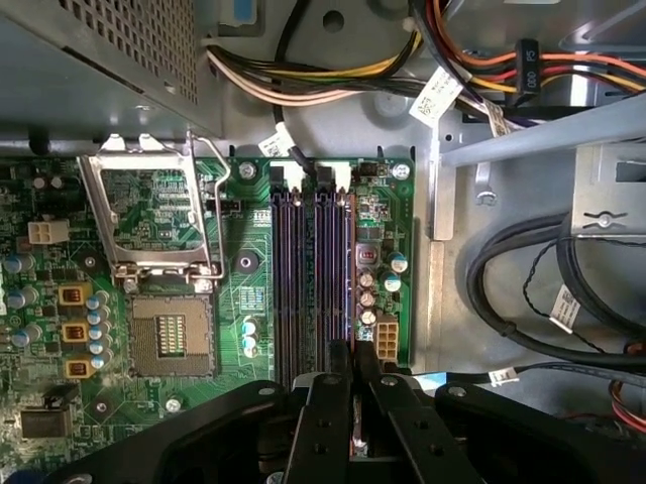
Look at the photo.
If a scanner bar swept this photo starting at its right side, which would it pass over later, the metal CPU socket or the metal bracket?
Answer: The metal CPU socket.
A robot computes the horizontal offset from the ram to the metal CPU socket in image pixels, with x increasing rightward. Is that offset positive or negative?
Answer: Negative.
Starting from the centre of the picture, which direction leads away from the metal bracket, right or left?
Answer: Left.
